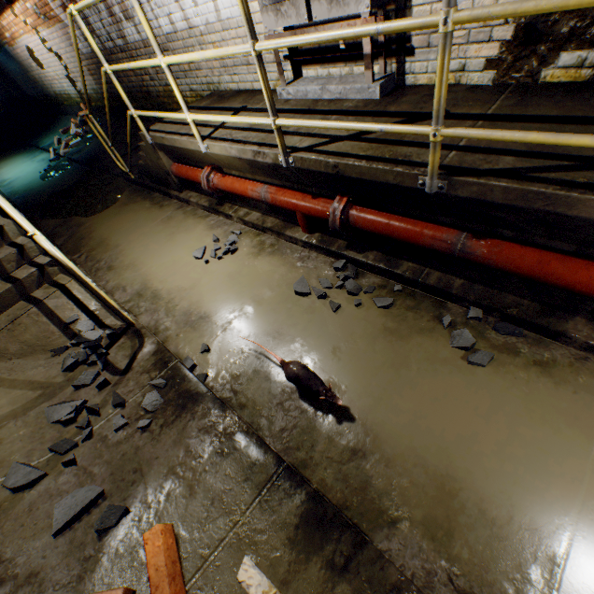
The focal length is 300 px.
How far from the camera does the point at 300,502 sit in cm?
163

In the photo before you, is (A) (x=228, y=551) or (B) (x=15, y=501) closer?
(A) (x=228, y=551)

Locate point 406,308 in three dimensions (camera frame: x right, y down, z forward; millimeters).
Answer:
(886, 94, 2409)

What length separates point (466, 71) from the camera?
2.48 m

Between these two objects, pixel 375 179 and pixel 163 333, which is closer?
pixel 375 179

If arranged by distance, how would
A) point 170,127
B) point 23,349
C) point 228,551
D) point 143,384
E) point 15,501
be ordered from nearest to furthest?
point 228,551, point 15,501, point 143,384, point 23,349, point 170,127

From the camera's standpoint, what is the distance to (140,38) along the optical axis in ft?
16.0

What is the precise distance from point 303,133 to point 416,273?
160 centimetres

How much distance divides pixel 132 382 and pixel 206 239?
6.50 feet

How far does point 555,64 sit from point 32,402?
182 inches

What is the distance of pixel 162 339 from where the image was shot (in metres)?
2.84

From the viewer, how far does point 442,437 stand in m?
1.77

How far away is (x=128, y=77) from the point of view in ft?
19.5

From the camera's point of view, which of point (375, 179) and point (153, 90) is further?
point (153, 90)

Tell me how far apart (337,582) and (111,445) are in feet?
5.31

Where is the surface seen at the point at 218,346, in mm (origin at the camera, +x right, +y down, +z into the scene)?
(-692, 438, 2625)

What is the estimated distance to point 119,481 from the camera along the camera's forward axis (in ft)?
6.08

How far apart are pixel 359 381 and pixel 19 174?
10.8 m

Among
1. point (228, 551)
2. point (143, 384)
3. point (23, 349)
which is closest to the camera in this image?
point (228, 551)

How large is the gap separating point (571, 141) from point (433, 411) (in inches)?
60.6

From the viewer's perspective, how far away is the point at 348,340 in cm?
235

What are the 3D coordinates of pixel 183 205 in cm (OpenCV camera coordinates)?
(-173, -139, 456)

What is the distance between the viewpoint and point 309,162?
2400 millimetres
